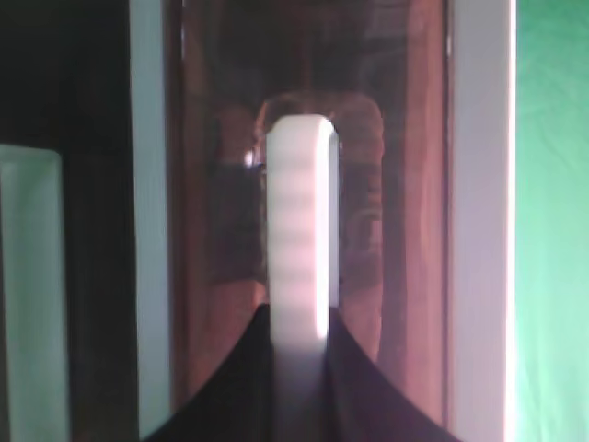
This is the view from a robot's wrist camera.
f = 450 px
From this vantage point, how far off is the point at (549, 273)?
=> 12.6 inches
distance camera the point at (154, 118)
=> 5.4 inches
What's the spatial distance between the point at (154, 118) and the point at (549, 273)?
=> 11.7 inches
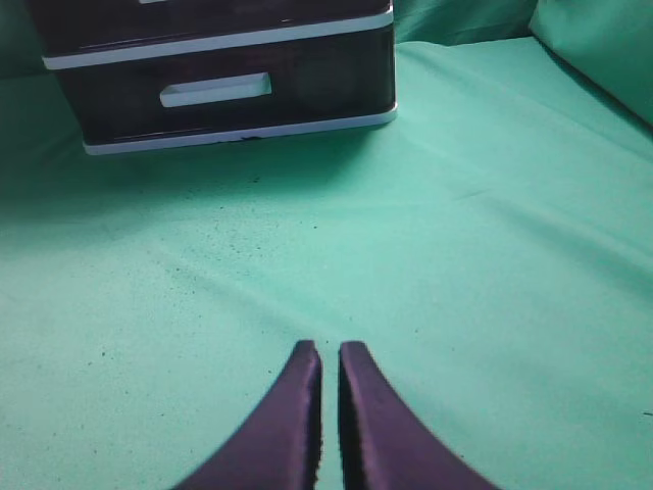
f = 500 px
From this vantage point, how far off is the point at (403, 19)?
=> 25.4 inches
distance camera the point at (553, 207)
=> 13.8 inches
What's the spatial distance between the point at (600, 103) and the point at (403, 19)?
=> 11.2 inches
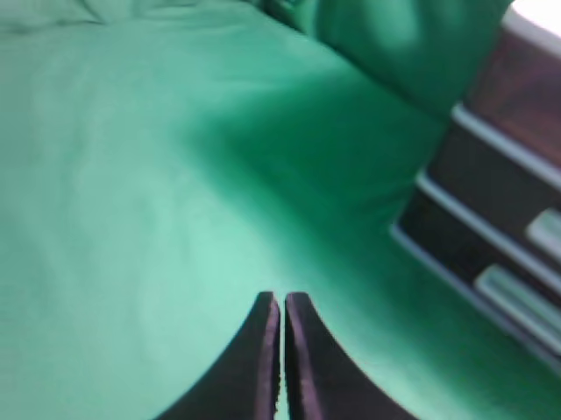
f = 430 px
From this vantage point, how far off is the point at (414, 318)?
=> 18.4 inches
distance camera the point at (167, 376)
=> 15.5 inches
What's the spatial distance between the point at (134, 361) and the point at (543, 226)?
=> 15.3 inches
